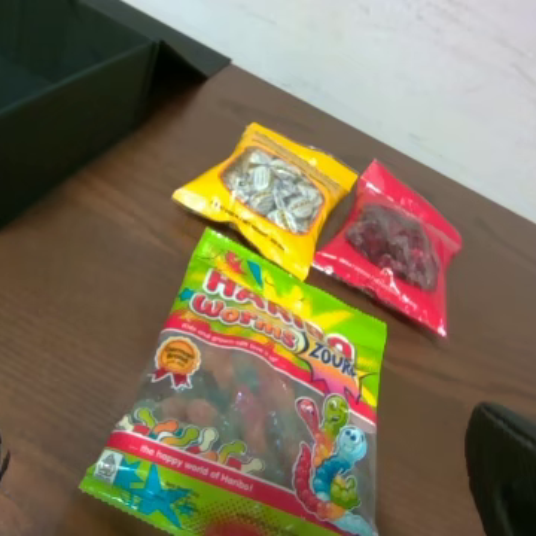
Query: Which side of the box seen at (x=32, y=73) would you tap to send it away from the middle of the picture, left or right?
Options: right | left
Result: right
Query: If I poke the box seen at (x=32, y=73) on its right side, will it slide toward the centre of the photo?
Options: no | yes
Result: no
